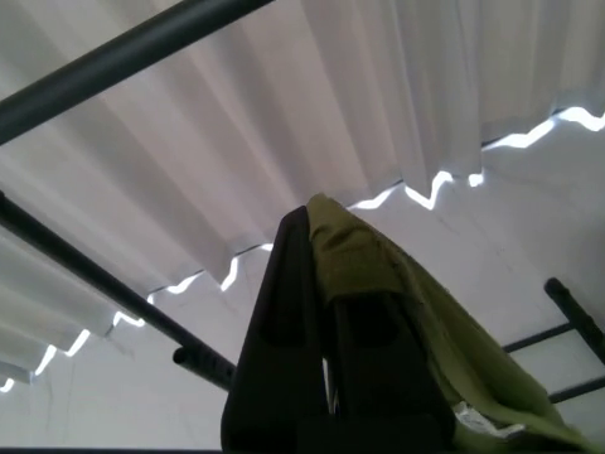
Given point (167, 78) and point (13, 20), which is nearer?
point (13, 20)

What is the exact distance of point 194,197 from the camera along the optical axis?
52.76 inches

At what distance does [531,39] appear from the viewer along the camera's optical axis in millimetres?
1170

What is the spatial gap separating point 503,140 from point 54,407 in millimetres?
1940

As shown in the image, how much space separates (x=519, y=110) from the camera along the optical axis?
4.515 feet

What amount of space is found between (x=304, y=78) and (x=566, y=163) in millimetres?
921

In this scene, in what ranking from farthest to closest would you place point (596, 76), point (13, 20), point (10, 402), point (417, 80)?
point (10, 402)
point (596, 76)
point (417, 80)
point (13, 20)

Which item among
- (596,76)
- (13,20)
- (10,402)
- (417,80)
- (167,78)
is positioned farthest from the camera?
(10,402)

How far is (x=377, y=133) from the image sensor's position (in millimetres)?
1308

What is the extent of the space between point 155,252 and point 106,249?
16.7 cm

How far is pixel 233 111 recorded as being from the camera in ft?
3.628

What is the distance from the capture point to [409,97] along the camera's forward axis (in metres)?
1.151

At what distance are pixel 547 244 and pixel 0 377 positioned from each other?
204.2cm

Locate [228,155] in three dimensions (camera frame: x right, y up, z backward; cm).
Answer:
(-22.3, 21.7, -122.4)

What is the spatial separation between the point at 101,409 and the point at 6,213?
136.9 centimetres

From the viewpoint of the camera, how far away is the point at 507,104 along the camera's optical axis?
1347mm

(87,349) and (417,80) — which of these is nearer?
(417,80)

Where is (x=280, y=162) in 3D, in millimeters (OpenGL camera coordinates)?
(-67, 200, -1247)

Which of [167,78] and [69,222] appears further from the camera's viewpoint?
[69,222]

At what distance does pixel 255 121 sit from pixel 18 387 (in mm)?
1500

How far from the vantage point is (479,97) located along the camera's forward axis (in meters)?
1.222

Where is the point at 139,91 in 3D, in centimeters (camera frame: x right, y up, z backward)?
(-40.9, 34.1, -99.6)

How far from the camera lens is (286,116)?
1184mm
